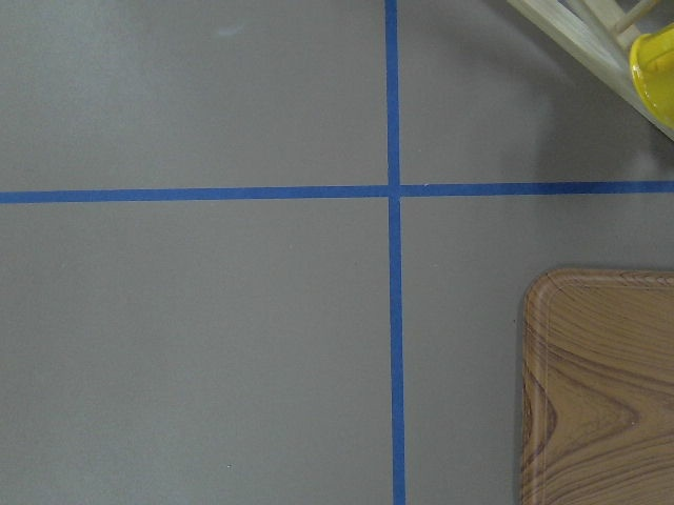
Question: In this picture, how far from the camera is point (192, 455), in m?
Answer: 0.414 m

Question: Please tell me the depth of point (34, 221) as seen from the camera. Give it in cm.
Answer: 42.7 cm

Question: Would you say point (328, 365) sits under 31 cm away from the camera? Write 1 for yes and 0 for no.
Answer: 0

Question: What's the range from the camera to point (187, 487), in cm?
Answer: 41.3 cm

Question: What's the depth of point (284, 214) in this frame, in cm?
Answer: 41.8 cm

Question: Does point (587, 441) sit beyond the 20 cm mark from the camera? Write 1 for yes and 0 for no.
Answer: 1

